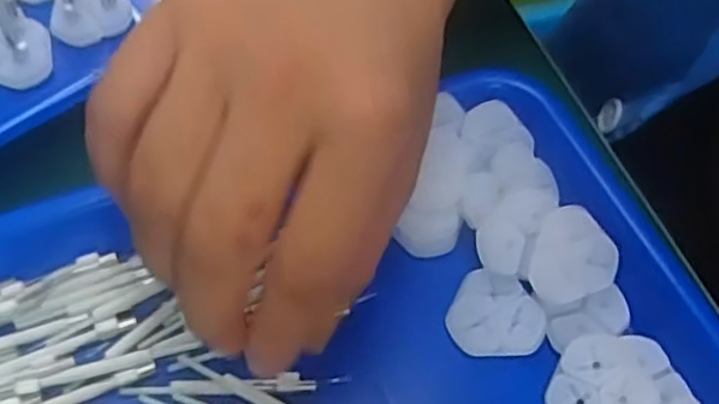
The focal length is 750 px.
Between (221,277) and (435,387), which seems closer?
(221,277)

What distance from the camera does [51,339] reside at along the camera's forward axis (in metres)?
0.279

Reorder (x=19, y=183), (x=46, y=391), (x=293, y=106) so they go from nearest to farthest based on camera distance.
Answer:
(x=293, y=106) < (x=46, y=391) < (x=19, y=183)

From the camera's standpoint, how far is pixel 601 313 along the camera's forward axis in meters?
0.298

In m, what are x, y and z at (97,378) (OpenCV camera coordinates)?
(-0.094, 0.063, 0.271)

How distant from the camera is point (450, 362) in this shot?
0.977 feet

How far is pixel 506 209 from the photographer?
29.4cm

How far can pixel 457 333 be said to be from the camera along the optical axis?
28.8 cm

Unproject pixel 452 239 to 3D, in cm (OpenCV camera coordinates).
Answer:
(3.8, 1.6, 30.8)

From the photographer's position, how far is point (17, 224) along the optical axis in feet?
0.924

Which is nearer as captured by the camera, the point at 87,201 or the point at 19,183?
the point at 87,201

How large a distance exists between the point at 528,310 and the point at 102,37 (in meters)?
0.234

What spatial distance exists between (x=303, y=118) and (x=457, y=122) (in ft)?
0.435

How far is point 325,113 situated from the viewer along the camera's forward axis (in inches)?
7.89

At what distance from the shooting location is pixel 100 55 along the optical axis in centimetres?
35.9

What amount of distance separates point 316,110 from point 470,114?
13.6 centimetres

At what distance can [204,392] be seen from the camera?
0.274 meters

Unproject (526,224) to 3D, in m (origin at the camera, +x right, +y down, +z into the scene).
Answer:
(0.065, 0.009, 0.294)

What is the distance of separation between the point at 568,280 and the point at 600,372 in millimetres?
37

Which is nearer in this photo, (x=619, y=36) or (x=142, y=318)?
(x=142, y=318)

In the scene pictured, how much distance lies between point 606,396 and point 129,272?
0.184 meters

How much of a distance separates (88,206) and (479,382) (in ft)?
0.543

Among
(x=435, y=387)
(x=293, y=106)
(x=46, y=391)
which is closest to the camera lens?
(x=293, y=106)
